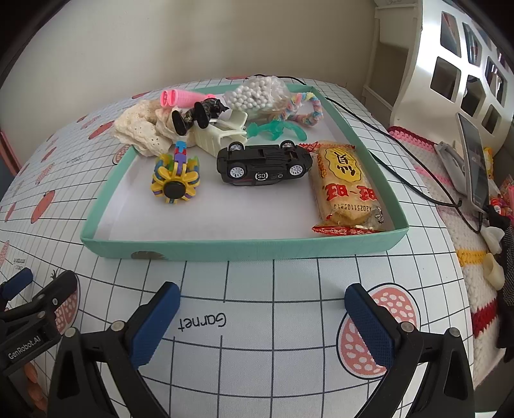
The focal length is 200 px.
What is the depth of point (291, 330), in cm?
10.2
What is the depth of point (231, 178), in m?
0.143
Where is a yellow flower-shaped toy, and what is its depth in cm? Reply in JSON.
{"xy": [175, 179], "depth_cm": 13.0}
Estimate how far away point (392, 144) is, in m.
0.223
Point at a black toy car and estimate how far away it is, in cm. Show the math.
Position in the image: (263, 165)
Edge pixels: (216, 165), (312, 161)
Size in the image = √((312 − 216)² + (165 − 161)²) = 96 px
Actual size ≈ 7.4 cm
Depth = focal length × actual size ÷ size in the image = 200 × 7.4 ÷ 96 = 15.4 cm
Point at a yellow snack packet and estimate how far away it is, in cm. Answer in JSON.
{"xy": [348, 185], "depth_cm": 12.8}
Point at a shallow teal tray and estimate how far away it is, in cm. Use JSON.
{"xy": [243, 249], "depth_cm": 11.2}
